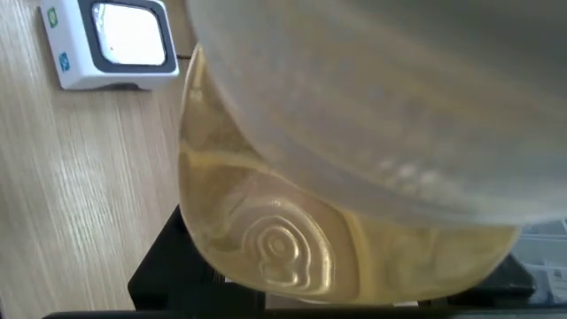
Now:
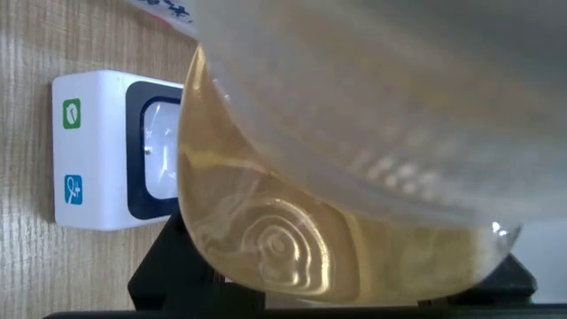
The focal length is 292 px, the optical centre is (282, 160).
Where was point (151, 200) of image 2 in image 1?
[108, 63]
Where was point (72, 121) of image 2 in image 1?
[53, 22]
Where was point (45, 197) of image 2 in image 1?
[53, 74]
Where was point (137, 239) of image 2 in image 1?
[121, 111]
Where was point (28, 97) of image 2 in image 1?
[28, 14]
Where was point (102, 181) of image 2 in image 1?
[75, 50]
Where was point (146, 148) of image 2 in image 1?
[99, 31]
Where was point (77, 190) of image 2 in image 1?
[66, 61]
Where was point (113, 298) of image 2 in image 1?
[111, 143]
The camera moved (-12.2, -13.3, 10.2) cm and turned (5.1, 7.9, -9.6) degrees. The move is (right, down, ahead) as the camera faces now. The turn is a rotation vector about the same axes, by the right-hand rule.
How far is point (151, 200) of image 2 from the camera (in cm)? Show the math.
In image 1: (108, 63)
Lens distortion: small
With the camera's turn undone = (108, 63) rotated by (-5.1, -7.9, 9.6) degrees = (74, 51)
Disparity in y = 51 - 200 = -149 px
Pixels from centre = 51 - 160 = -109 px
Depth = (focal length · move down - pixels from centre · move ahead) / disparity = (292 · (-13.3) - (-109) · 10.2) / (-149) = (-3883.6 - (-1111.8)) / (-149) = -2771.8 / (-149) = 18.6 cm
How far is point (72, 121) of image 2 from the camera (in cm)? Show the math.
In image 1: (53, 22)
Lens distortion: small
With the camera's turn undone = (53, 22) rotated by (-5.1, -7.9, 9.6) degrees = (21, -4)
Disparity in y = -4 - 121 = -125 px
Pixels from centre = -4 - 160 = -164 px
Depth = (focal length · move down - pixels from centre · move ahead) / disparity = (292 · (-13.3) - (-164) · 10.2) / (-125) = (-3883.6 - (-1672.8)) / (-125) = -2210.8 / (-125) = 17.7 cm
